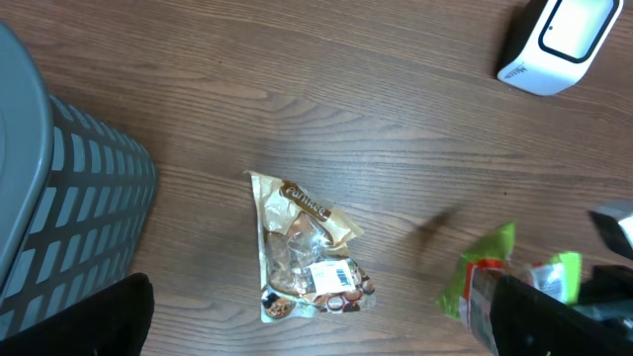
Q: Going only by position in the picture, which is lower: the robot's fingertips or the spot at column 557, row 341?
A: the spot at column 557, row 341
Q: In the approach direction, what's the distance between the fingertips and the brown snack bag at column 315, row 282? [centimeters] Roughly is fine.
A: 23cm
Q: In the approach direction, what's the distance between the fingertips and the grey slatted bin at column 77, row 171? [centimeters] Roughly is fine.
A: 12cm
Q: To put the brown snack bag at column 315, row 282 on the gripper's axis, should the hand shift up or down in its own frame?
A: down
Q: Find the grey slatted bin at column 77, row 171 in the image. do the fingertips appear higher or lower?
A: lower
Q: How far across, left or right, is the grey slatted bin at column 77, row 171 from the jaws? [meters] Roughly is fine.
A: left: 0.16m
